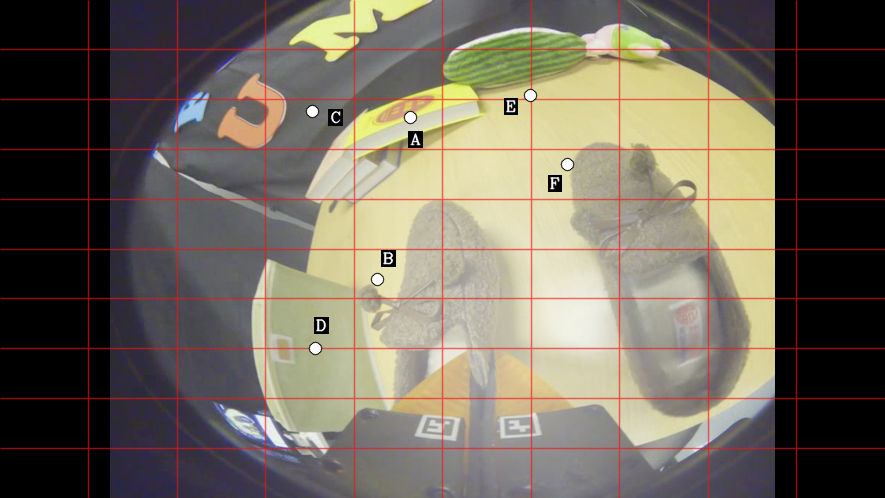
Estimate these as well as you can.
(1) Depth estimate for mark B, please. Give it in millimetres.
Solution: 400
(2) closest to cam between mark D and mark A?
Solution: mark D
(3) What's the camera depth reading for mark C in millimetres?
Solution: 538
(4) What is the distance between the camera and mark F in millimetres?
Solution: 222
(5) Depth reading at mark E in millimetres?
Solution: 303
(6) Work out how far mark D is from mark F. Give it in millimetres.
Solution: 411
